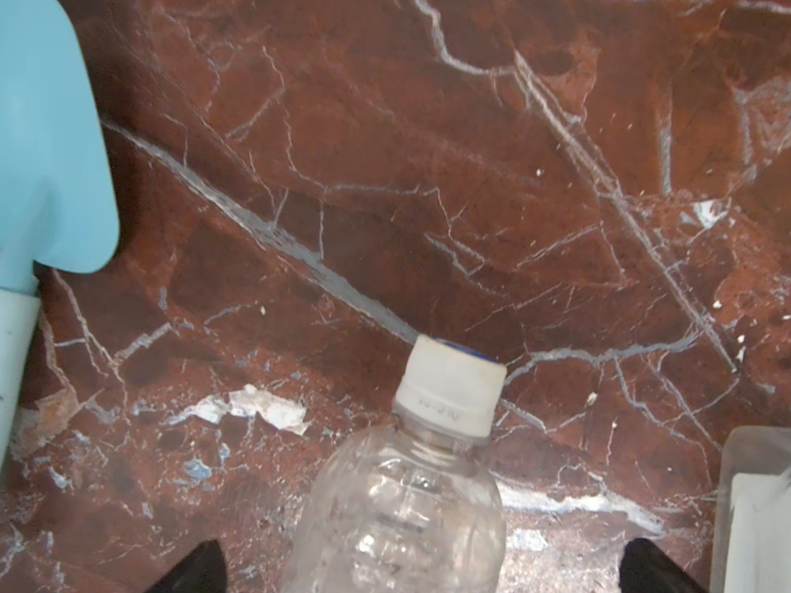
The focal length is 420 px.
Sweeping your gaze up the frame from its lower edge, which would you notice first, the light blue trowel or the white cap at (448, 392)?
The white cap.
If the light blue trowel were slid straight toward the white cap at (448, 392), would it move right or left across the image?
Right.
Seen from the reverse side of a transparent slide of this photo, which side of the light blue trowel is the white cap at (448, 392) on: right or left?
Left.
